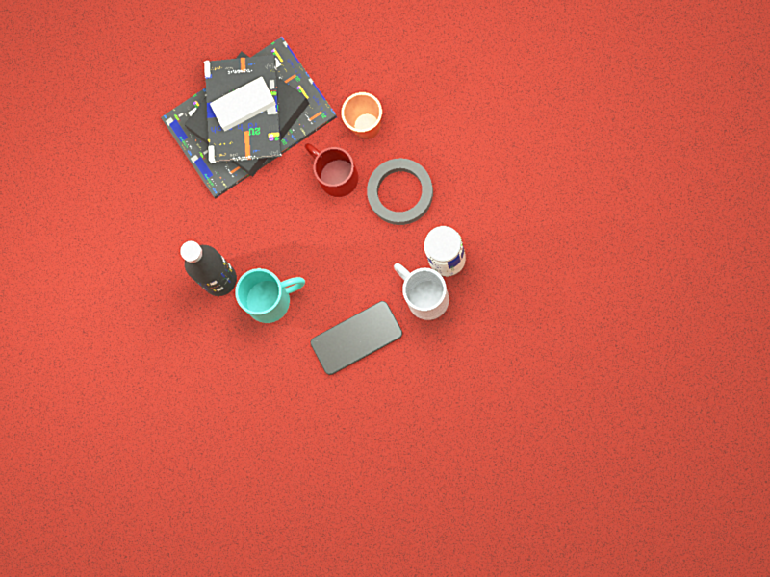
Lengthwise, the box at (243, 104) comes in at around 0.10m.
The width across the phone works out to 0.07m.
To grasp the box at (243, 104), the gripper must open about 0.05m.
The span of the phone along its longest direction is 0.14m.
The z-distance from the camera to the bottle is 2.58m.
